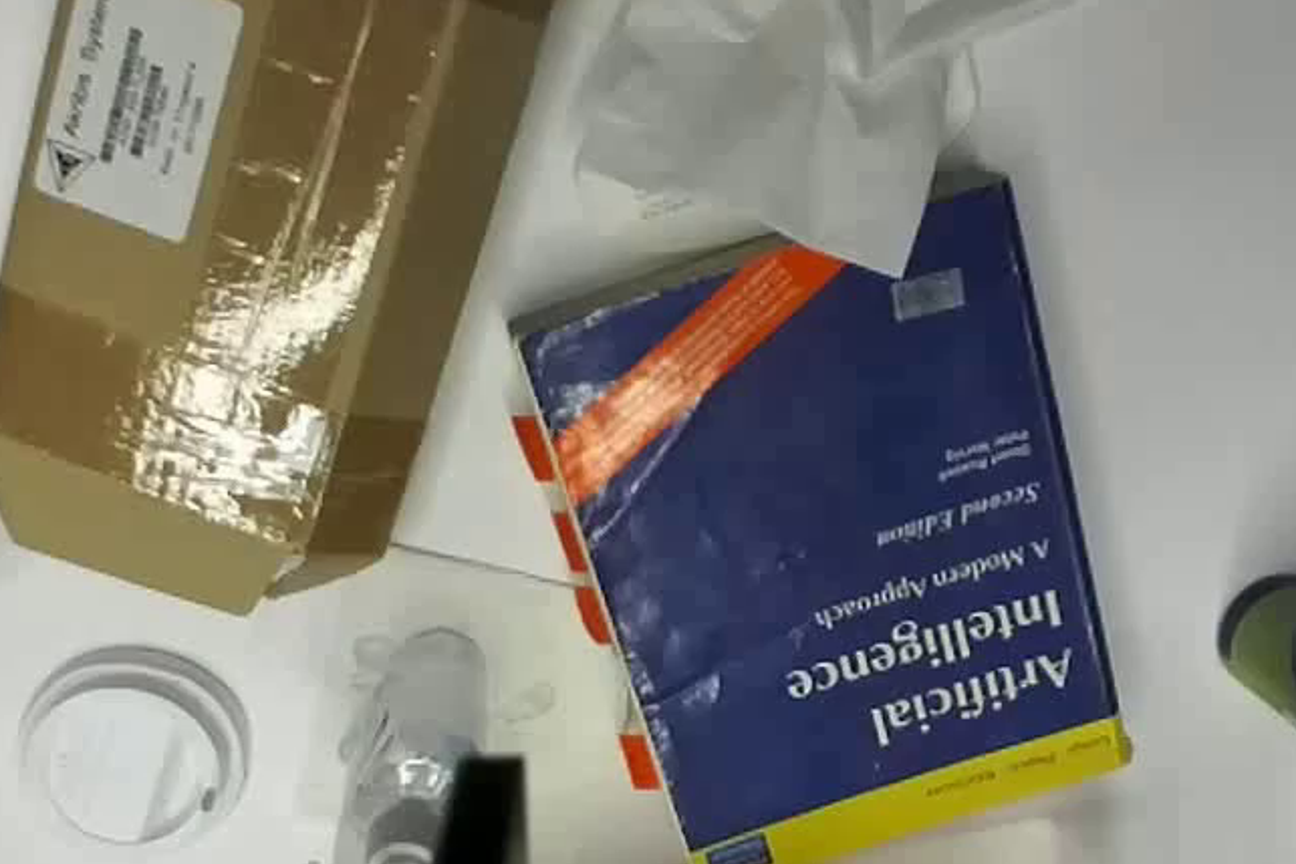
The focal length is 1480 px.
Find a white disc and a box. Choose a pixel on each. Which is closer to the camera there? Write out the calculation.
White disc: pixel (134, 744), depth ≈ 58.6 cm
Box: pixel (271, 214), depth ≈ 48.0 cm
Depths: 48.0 < 58.6
Answer: box
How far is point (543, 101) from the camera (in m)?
0.53
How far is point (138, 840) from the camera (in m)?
0.60
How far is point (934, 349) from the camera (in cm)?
53.2
